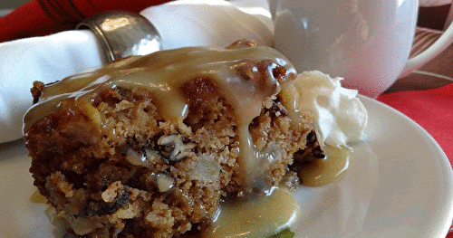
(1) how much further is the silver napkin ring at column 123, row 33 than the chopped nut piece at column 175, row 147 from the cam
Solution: roughly 8.0 cm
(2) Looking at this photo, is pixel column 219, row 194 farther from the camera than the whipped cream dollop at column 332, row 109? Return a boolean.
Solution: false
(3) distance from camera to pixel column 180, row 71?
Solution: roughly 20.3 cm
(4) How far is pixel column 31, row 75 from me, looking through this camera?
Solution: roughly 26.6 cm
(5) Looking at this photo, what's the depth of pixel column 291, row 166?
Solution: roughly 23.7 cm
